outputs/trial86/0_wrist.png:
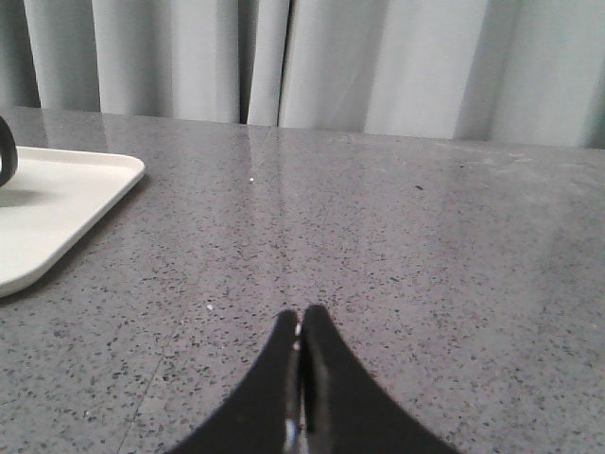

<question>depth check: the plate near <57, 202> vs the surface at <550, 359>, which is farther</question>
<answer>The plate near <57, 202>.</answer>
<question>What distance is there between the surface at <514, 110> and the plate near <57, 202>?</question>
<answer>574 mm.</answer>
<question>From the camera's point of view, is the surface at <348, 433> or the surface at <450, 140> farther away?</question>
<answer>The surface at <450, 140>.</answer>
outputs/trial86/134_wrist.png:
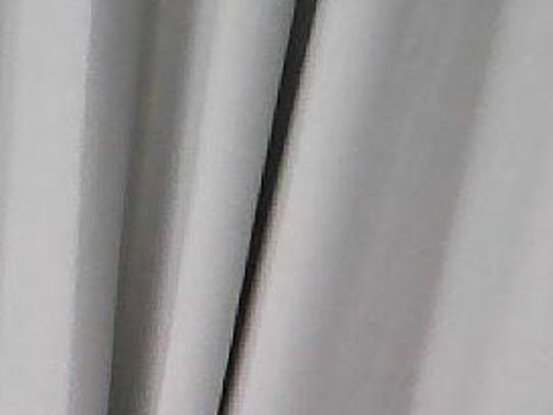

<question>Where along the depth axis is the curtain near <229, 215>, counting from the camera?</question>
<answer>561 mm.</answer>
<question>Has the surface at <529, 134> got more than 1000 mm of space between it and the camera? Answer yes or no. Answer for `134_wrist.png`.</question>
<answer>No.</answer>
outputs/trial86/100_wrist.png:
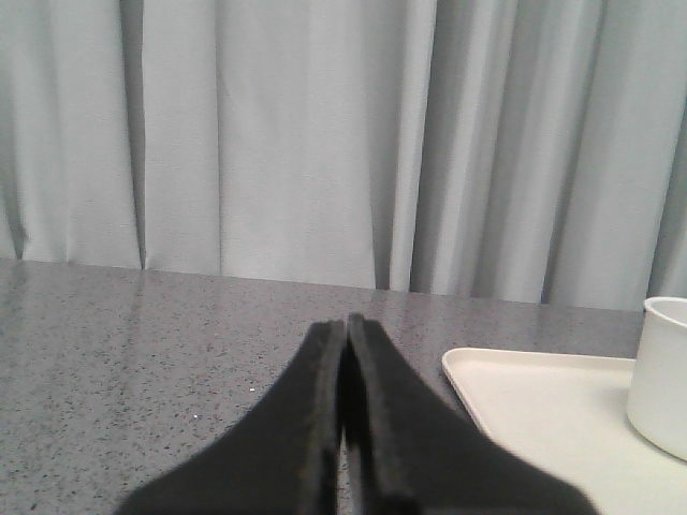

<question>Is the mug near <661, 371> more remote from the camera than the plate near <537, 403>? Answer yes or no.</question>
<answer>No.</answer>
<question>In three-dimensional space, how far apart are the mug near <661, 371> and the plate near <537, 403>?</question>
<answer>88 mm.</answer>
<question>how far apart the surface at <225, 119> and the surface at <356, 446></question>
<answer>568 mm.</answer>
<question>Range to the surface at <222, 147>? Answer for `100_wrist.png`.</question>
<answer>617 mm.</answer>
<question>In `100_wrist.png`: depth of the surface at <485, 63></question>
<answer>618 mm.</answer>
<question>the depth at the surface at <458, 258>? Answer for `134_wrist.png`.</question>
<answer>609 mm.</answer>
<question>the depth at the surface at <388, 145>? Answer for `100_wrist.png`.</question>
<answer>639 mm.</answer>
